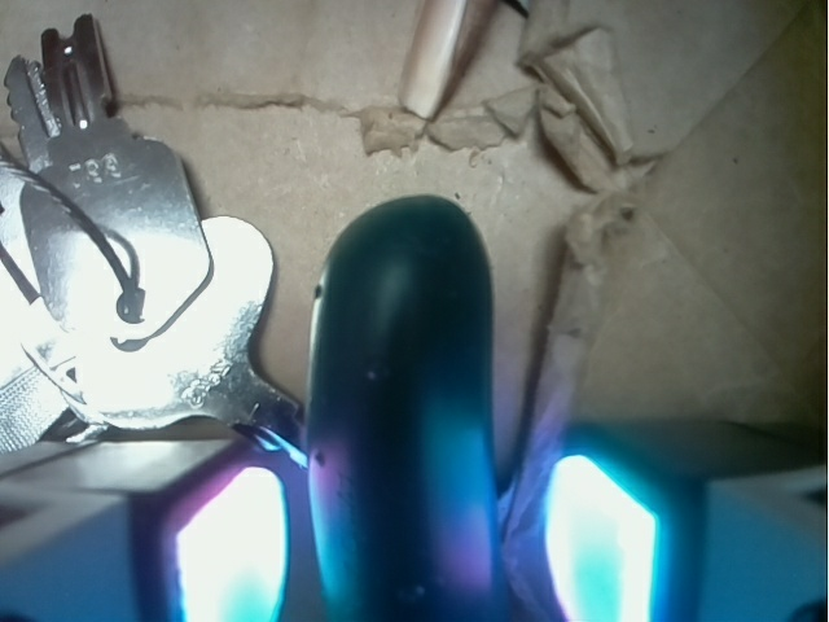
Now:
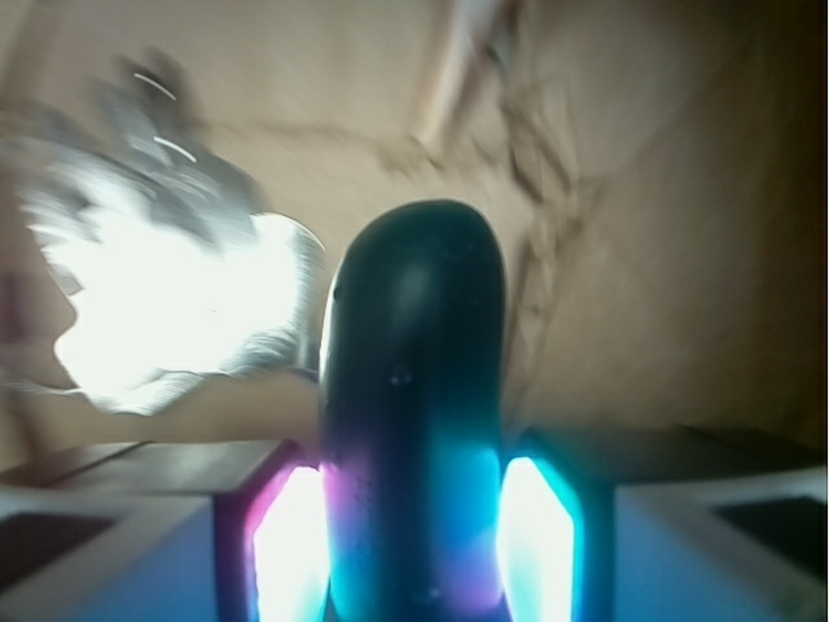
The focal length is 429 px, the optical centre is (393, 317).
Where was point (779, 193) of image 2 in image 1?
out of view
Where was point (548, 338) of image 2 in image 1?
[592, 367]
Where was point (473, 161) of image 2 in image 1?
[488, 137]
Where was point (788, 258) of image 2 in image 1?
out of view
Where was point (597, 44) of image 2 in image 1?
out of view
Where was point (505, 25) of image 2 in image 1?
out of view
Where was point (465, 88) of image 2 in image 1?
[476, 41]
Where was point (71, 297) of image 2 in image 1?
out of view
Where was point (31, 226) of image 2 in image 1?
out of view
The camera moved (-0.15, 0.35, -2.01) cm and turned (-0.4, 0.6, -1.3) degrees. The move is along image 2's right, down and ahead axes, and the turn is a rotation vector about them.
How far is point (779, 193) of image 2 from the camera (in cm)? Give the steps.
Match in image 1: out of view, so can't triangulate
Estimated depth ≈ 7.8 cm
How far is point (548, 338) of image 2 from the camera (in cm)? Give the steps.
Match in image 1: (592, 367)
Lens distortion: small
Without the rotation = (592, 367) rotated by (0.4, -0.6, 1.3) degrees = (585, 368)
Disparity in x = 585 − 548 = 37 px
Pixels from centre = 585 − 393 = 192 px
Depth = (focal length × move right − pixels from centre × move ahead) ÷ disparity = (429 × (-0.15) − 192 × (-2.01)) ÷ 37 = (-64.35 − (-385.92)) ÷ 37 = 321.57 ÷ 37 = 8.7 cm
